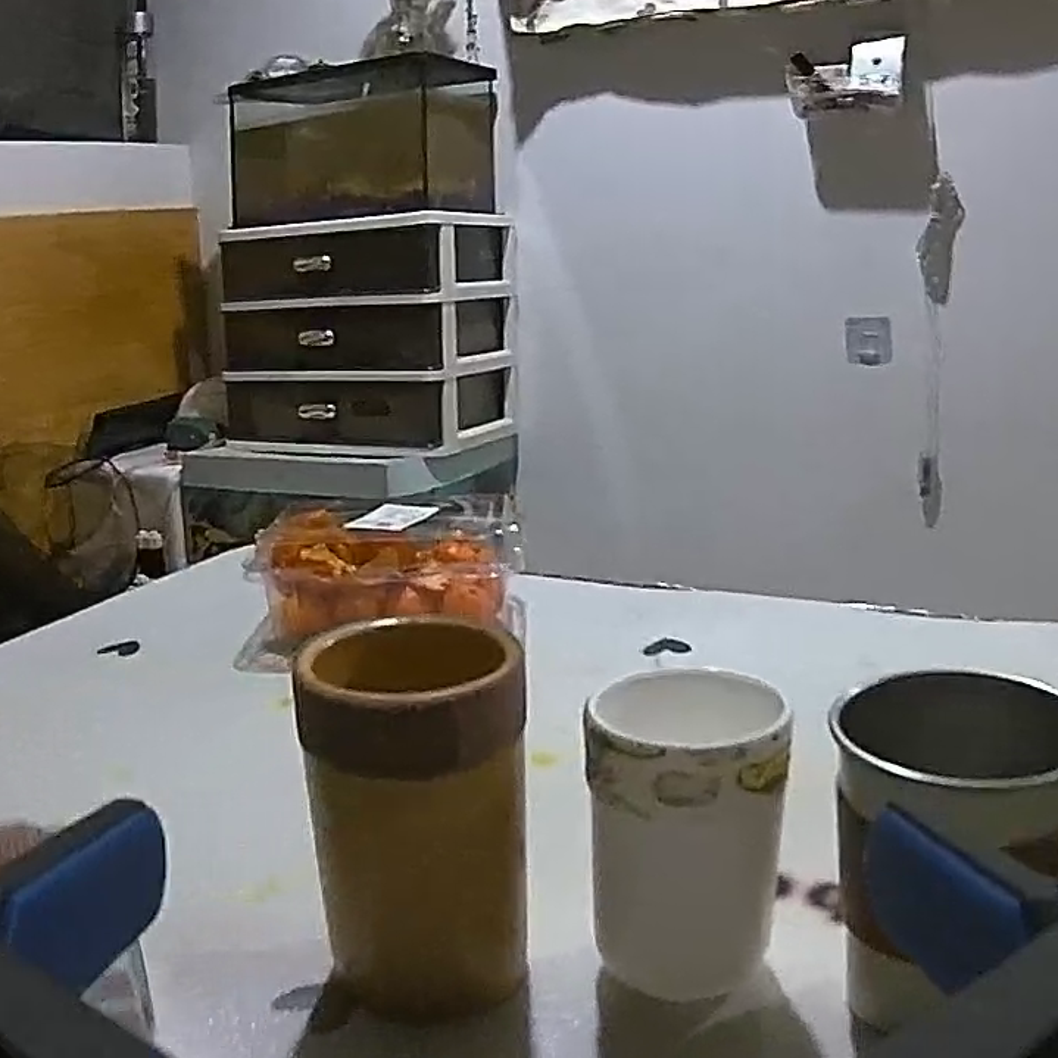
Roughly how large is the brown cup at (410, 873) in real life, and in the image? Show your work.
Physical span ≈ 13.5 cm
Edges: (409, 620), (411, 1020)
Apparent span = √((411 - 409)² + (1020 - 620)²) = 400 px
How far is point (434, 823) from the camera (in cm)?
31.7
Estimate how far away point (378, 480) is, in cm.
124.1
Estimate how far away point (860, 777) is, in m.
0.294
